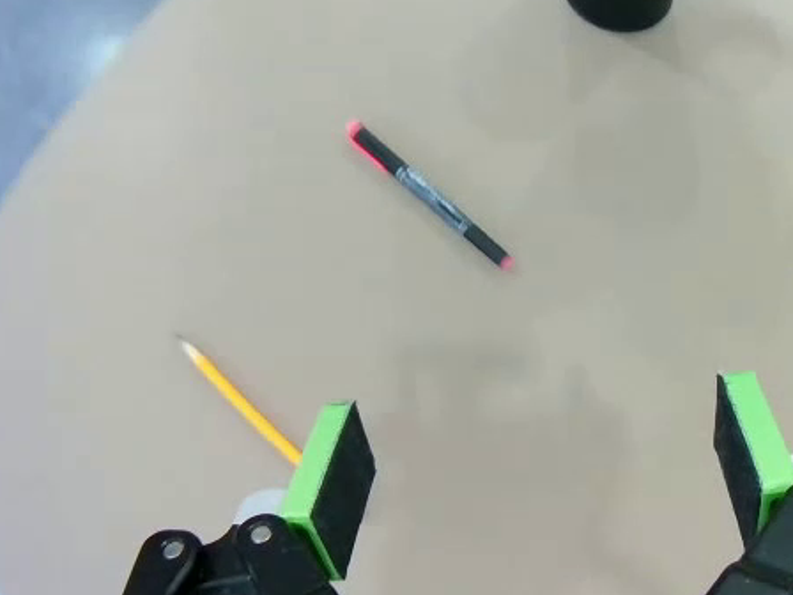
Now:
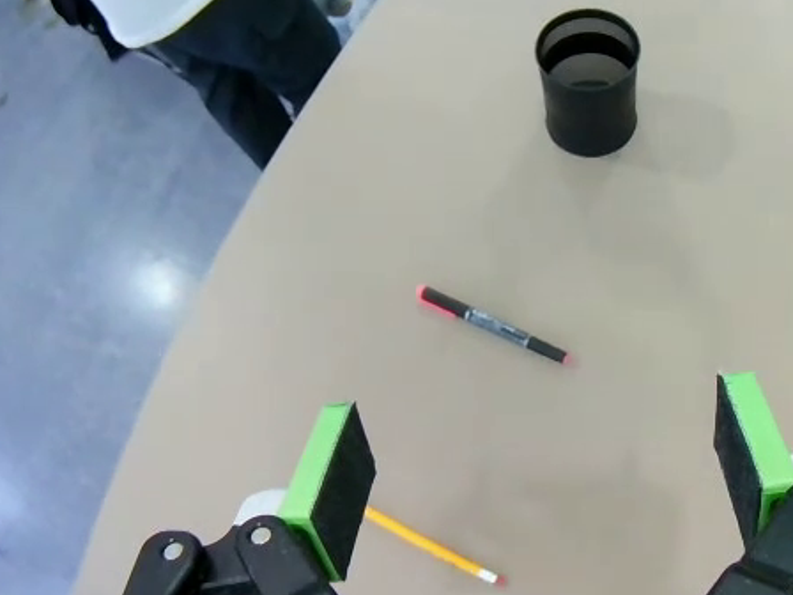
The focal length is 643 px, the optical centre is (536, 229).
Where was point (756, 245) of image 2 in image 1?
[767, 196]
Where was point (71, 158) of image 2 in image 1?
out of view
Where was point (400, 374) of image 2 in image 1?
[302, 224]
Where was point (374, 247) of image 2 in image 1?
[315, 62]
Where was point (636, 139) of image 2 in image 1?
[664, 25]
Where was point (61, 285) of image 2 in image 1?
[8, 44]
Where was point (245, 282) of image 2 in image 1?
[157, 69]
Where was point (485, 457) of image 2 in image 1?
[376, 354]
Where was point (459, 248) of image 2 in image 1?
[415, 90]
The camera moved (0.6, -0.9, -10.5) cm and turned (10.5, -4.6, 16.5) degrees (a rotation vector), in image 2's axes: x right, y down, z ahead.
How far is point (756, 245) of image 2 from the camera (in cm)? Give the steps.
Match in image 1: (767, 196)
Lens distortion: too large to triangulate
Depth by eye ≈ 51.0 cm
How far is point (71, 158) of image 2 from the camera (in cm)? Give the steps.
Match in image 1: out of view, so can't triangulate
Depth by eye ≈ 190.2 cm
